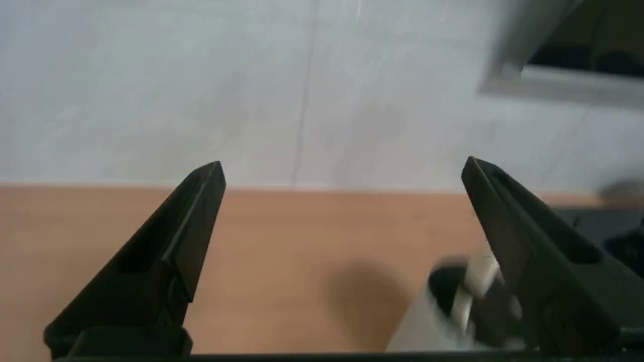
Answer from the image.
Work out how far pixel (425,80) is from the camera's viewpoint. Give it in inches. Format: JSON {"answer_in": 30.0}
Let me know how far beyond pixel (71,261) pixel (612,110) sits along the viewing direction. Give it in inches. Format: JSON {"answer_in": 15.4}
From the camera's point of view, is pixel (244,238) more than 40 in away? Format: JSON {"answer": false}
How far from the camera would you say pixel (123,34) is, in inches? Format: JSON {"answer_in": 23.1}
